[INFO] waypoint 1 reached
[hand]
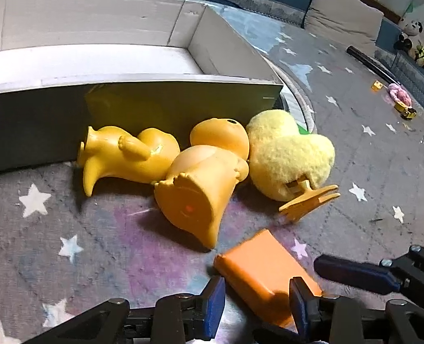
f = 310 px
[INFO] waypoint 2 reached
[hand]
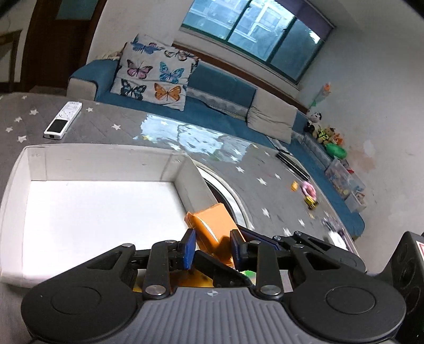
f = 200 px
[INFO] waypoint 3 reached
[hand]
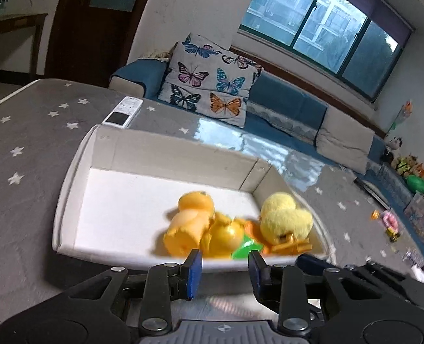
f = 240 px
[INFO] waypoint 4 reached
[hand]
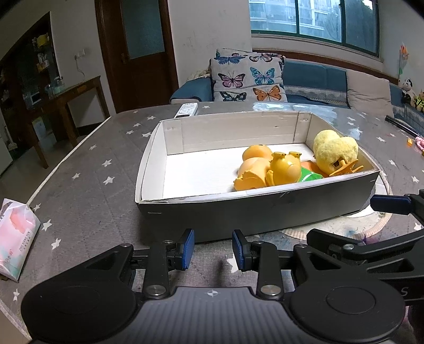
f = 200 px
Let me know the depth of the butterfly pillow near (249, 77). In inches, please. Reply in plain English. The butterfly pillow near (249, 77) sits about 55.6 in away.
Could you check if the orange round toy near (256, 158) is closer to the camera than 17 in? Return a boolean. True
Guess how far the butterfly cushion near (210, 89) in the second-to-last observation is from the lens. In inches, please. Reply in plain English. I'd estimate 61.9 in.
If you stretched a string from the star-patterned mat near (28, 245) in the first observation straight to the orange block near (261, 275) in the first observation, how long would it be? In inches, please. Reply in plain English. Just about 5.7 in.
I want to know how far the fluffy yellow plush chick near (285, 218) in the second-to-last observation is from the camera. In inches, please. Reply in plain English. 10.7 in or so.
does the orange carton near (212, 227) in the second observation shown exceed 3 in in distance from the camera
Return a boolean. True
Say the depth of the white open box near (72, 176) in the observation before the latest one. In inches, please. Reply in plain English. Somewhere near 7.7 in.
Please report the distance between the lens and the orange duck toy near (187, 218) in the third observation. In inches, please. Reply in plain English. The depth is 9.2 in.
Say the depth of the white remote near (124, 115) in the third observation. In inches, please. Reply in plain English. The depth is 17.8 in.
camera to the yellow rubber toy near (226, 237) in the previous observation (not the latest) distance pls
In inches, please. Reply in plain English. The yellow rubber toy near (226, 237) in the previous observation (not the latest) sits about 8.5 in away.
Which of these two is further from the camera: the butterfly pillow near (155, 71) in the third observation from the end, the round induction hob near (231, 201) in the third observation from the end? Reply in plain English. Looks like the butterfly pillow.
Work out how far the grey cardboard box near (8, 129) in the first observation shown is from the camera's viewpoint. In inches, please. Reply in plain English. About 6.3 in from the camera.
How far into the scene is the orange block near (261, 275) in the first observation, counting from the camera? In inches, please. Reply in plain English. Around 6.7 in.
